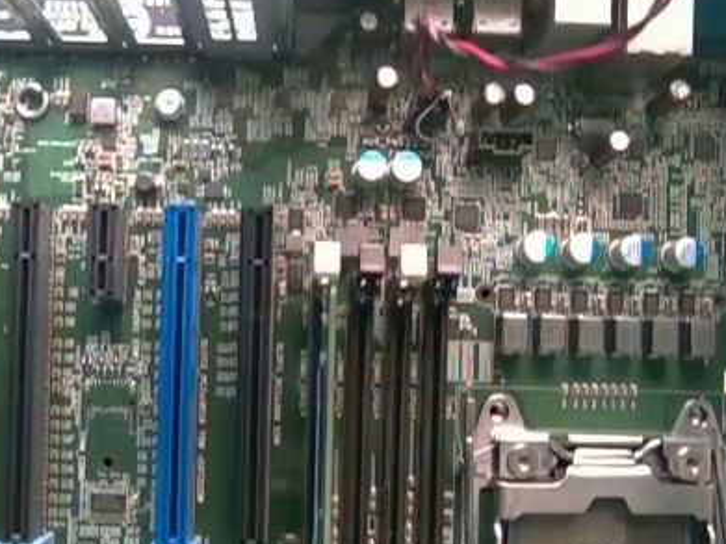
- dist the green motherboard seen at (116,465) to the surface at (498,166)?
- 0.135 metres.
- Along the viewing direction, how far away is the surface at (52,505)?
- 0.191 metres.
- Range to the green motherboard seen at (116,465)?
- 0.194 metres.
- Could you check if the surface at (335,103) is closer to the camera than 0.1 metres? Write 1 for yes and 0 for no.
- 0
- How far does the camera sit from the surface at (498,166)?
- 0.212 metres.
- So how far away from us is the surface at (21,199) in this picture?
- 0.195 metres.
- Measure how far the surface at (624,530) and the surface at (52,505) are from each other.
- 0.158 metres.
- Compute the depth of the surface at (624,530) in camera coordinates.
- 0.204 metres.
